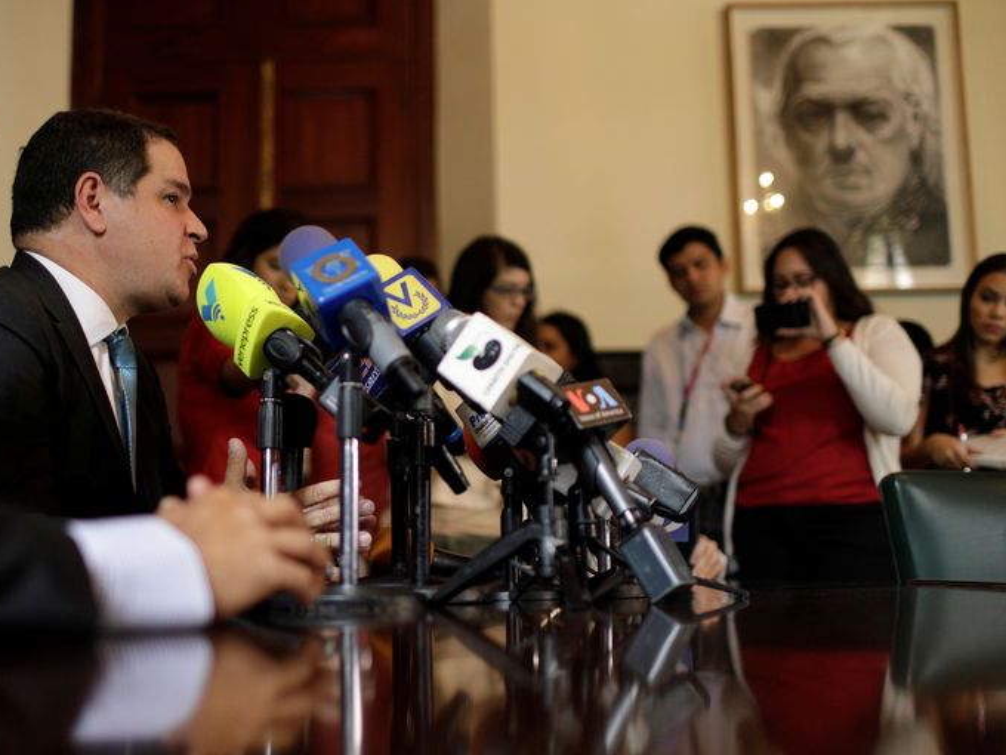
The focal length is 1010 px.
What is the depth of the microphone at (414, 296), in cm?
115.9
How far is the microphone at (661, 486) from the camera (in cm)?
118.9
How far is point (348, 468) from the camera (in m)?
0.982
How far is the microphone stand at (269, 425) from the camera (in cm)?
118.0
